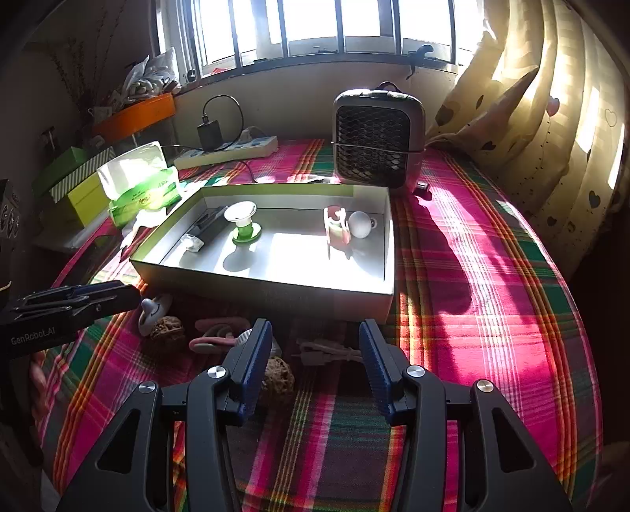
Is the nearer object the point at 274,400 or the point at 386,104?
the point at 274,400

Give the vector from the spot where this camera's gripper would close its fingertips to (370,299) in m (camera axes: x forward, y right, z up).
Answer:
(0.017, 0.034, 0.015)

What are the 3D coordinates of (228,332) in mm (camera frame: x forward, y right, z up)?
(158, -59, -48)

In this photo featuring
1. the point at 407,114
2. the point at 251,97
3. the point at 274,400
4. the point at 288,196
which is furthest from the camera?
the point at 251,97

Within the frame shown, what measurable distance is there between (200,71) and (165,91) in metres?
0.117

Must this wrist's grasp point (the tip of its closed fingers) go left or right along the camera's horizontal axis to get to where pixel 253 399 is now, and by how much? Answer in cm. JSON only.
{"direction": "left", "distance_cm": 2.3}

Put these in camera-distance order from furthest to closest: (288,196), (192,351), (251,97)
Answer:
(251,97), (288,196), (192,351)

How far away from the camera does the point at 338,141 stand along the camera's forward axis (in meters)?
0.276

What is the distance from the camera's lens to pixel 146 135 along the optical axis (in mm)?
489

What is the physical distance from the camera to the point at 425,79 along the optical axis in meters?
0.399

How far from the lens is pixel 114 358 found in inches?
6.01

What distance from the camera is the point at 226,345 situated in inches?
5.86

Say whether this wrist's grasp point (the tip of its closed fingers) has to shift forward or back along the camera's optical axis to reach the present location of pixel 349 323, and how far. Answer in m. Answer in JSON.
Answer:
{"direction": "forward", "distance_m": 0.039}

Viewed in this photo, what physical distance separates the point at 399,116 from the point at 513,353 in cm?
25.1

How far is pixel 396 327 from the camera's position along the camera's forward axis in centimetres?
16.4

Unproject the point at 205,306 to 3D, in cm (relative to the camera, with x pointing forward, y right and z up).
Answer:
(19.2, -9.3, -3.6)

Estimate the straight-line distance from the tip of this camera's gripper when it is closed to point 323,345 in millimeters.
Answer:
22

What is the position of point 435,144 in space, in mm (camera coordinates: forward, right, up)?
(444, 273, 268)

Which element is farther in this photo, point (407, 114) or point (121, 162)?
point (121, 162)

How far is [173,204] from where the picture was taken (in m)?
0.343

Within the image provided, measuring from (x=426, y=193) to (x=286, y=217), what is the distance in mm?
193

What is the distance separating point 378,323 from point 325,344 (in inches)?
1.72

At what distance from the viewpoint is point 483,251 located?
0.210 m

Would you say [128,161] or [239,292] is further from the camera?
[128,161]

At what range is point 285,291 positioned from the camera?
15.7 cm

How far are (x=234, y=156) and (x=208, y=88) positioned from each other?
30.9cm

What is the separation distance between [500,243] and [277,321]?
0.830 feet
